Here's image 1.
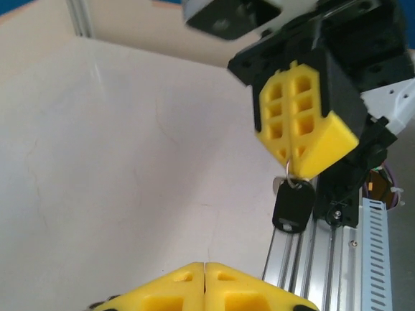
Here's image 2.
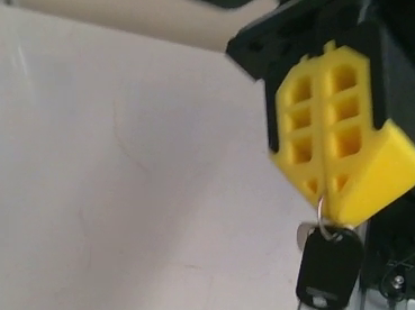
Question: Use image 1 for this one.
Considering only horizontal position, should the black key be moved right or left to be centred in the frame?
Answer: left

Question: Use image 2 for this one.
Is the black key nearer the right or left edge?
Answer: right

